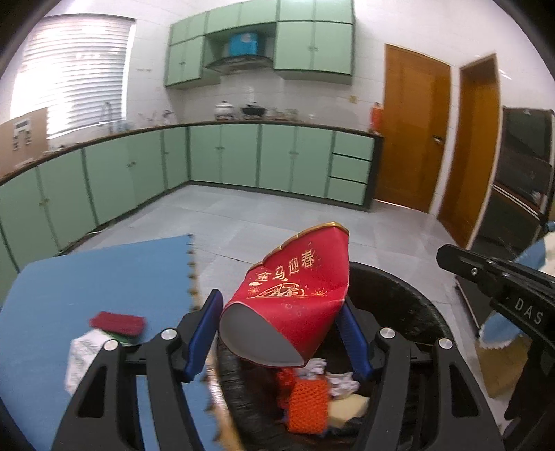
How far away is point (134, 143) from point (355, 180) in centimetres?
207.2

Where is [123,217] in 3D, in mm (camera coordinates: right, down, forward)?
(-1423, -173, 1587)

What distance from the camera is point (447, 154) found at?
1.74 m

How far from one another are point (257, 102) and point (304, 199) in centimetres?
134.1

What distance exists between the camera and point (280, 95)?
82.37 inches

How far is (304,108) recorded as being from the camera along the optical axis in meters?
2.10

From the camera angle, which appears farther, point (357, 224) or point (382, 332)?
point (357, 224)

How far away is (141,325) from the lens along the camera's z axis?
0.740 ft

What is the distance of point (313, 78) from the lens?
5.935 ft

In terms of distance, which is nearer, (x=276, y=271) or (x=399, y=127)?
(x=276, y=271)

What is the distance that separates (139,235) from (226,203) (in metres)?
0.84

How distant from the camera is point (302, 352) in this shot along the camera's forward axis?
0.09 m

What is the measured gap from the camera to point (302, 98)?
6.725ft

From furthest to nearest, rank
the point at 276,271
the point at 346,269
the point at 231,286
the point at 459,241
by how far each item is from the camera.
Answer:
the point at 459,241, the point at 231,286, the point at 276,271, the point at 346,269

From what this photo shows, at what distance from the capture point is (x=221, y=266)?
115.7cm

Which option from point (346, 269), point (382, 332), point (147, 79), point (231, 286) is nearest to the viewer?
point (382, 332)

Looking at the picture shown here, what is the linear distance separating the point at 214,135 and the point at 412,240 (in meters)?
2.20

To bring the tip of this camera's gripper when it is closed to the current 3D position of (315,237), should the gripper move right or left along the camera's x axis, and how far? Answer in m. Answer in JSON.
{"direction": "right", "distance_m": 0.022}

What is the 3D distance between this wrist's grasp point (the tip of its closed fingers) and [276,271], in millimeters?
13

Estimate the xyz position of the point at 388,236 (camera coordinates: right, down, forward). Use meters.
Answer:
(0.897, 0.000, 1.567)

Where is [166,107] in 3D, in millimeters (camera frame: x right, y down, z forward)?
(-1461, -1696, 2142)

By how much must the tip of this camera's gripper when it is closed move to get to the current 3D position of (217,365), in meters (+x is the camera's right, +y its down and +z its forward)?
(-0.070, 0.115, 0.076)

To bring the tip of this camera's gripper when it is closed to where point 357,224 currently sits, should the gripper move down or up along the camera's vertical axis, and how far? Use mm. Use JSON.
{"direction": "up", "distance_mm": 131}

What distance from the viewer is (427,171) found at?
77.61 inches

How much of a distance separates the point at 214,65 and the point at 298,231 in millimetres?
2052

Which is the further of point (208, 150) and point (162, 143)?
point (208, 150)

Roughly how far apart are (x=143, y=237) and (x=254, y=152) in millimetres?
1322
